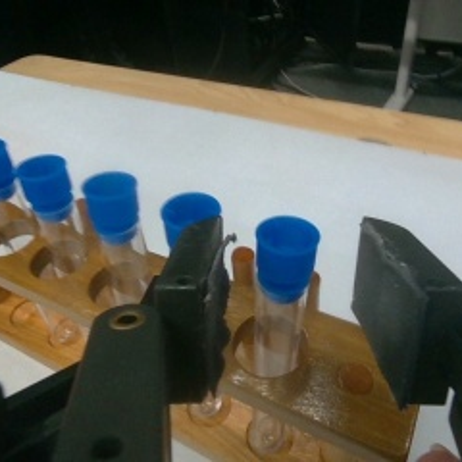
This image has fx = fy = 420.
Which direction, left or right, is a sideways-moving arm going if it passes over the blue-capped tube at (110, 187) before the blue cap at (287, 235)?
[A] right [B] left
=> [A] right
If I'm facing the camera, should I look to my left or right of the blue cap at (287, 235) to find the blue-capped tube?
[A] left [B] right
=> [B] right
